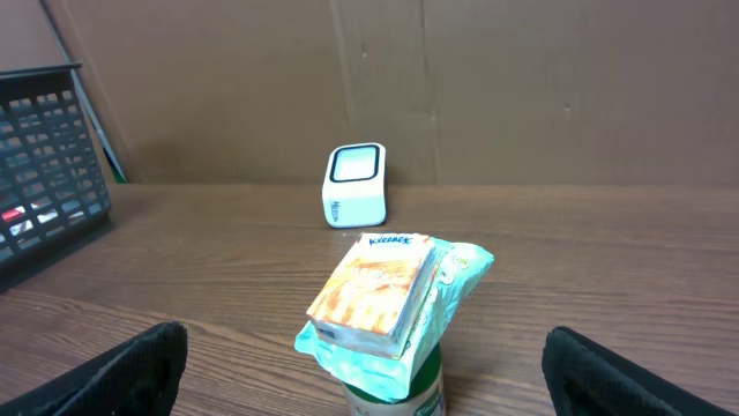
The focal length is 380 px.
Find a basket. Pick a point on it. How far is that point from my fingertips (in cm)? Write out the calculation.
Where the fingertips would meet: at (365, 344), depth ≈ 9.5 cm
Basket: at (54, 198), depth ≈ 57.5 cm
Ahead = object depth - fingertip depth = 57.5 - 9.5 = 48.0 cm
Right of the fingertips ≈ -48.3 cm
Down from the fingertips ≈ -4.8 cm
Total distance = sqrt(ahead^2 + right^2 + down^2) = sqrt(48.0^2 + (-48.3)^2 + (-4.8)^2) = 68.3 cm
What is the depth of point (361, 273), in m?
0.222
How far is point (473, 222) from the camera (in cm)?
51.2
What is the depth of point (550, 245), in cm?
43.5
